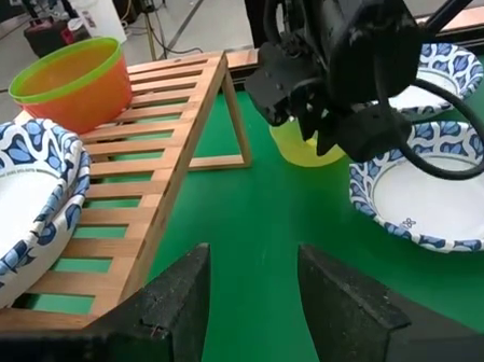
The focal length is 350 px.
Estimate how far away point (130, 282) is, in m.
0.209
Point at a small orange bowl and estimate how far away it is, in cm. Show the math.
Pixel: (72, 87)
Opposite edges: (29, 113), (125, 64)
Size in pixels = √((125 − 29)² + (113 − 64)²) = 108 px
True size ≈ 9.9 cm
Depth = focal length × true size / size in pixels = 350 × 9.9 / 108 = 32.1 cm
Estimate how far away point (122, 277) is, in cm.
20.7
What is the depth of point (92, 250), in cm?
22.9
